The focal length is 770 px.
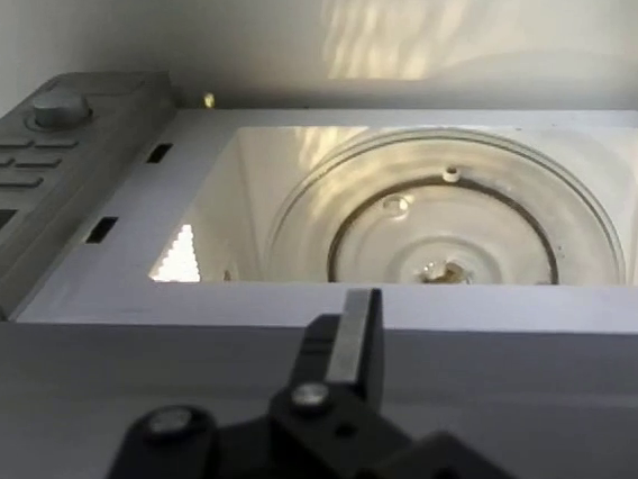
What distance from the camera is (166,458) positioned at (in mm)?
106

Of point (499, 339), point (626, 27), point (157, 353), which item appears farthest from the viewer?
point (626, 27)

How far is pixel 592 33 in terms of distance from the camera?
49.9 centimetres

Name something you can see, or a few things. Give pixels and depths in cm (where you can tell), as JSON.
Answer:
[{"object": "silver microwave", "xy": [516, 405], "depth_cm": 35.8}, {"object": "round glass turntable", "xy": [449, 214]}]

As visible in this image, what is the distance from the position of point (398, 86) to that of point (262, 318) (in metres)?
0.254

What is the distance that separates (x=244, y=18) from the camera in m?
0.541

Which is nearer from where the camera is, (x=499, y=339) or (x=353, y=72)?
(x=499, y=339)

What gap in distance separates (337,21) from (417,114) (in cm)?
8.3

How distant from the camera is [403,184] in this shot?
543 mm

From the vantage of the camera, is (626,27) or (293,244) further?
(293,244)

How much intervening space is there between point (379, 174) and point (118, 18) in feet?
0.689

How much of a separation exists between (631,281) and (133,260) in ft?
1.130

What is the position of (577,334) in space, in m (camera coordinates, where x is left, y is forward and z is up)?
(-0.115, 0.330, -0.042)

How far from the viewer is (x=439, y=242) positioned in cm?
56.5

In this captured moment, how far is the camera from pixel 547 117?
51.3 centimetres

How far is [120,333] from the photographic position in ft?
1.206

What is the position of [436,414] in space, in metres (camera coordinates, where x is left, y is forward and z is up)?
(-0.057, 0.369, -0.084)

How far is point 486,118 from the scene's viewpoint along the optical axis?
0.520m
